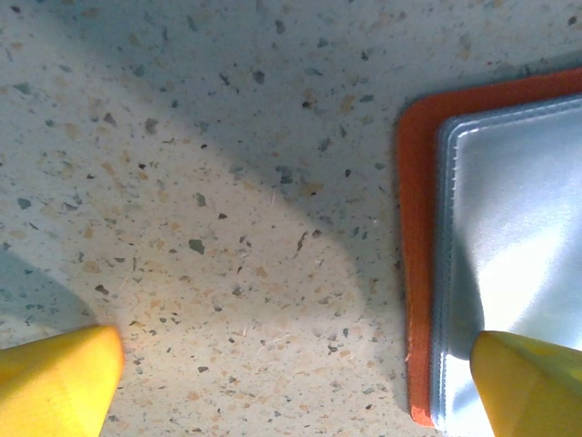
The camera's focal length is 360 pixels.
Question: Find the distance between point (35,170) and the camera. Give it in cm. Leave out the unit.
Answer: 7.5

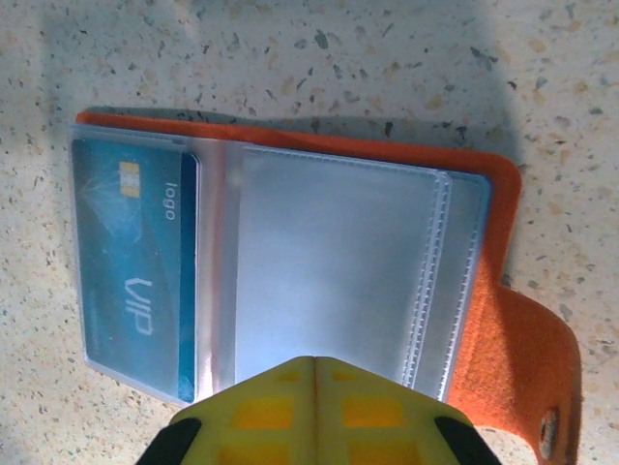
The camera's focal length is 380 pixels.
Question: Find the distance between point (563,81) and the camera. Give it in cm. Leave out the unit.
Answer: 8.2

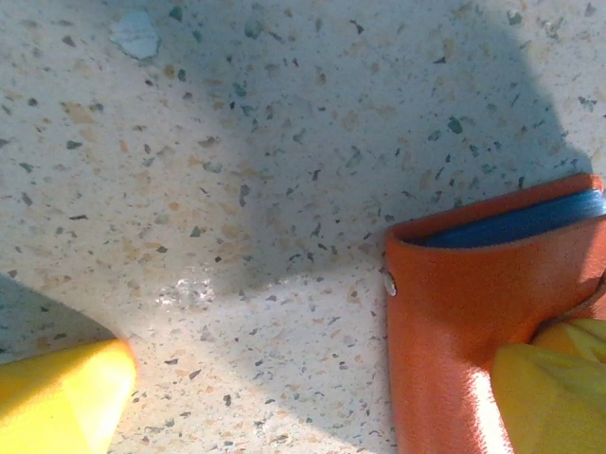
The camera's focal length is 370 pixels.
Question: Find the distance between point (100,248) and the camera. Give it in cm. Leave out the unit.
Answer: 8.0

